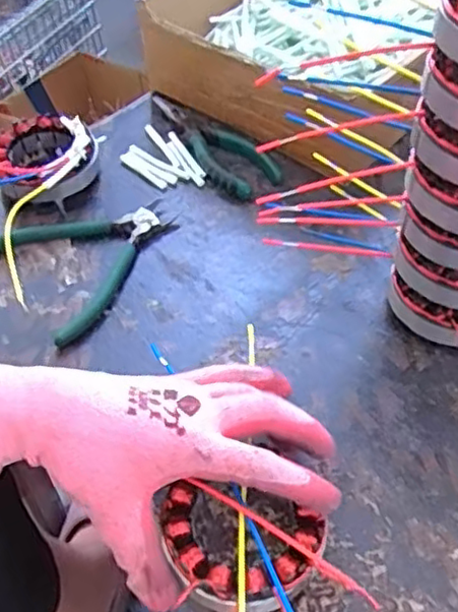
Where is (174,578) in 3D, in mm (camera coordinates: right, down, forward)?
(-28, 139, 350)

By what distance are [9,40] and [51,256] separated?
918 mm

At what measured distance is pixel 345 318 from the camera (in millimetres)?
491

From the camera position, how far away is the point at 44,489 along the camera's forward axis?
2.475ft

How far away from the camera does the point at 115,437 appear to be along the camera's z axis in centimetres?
33.3

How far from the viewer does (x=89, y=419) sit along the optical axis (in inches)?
13.10

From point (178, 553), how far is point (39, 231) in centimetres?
29.0

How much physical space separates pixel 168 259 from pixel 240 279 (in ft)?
0.191

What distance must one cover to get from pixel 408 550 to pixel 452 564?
0.079 feet

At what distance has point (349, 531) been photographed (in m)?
0.387

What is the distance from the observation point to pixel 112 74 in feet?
4.082

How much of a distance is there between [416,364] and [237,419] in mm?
159

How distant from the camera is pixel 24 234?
53.7cm

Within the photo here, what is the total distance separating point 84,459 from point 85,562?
404 mm

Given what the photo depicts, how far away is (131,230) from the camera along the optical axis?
0.535m

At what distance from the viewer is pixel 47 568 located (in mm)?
642

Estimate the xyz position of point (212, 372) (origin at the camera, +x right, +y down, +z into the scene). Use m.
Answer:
(-0.009, 0.039, 0.398)

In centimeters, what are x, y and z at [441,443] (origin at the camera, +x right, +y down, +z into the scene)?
(13.1, 8.5, 42.1)
